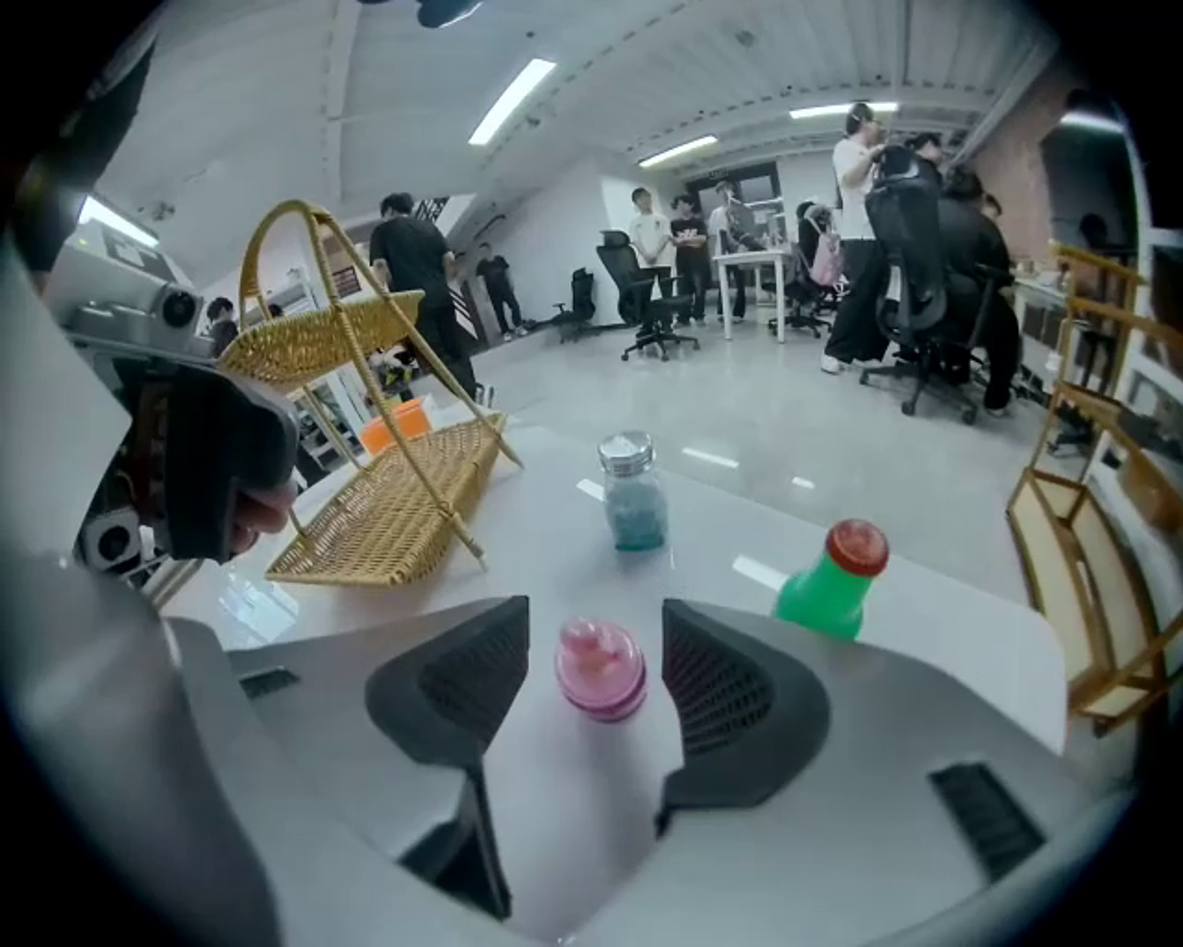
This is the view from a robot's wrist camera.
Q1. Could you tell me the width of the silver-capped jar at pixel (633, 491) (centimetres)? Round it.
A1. 3 cm.

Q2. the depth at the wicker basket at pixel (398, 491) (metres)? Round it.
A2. 0.32 m.

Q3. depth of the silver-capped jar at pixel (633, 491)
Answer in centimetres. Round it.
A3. 17 cm.

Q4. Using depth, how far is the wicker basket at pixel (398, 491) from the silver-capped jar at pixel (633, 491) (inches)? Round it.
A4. 12 in.

